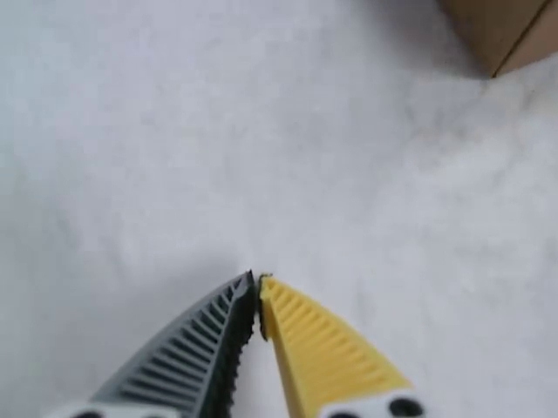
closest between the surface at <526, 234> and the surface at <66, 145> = surface at <526, 234>
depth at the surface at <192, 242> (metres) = 0.160
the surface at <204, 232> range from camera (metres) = 0.161
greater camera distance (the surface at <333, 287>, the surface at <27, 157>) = surface at <27, 157>
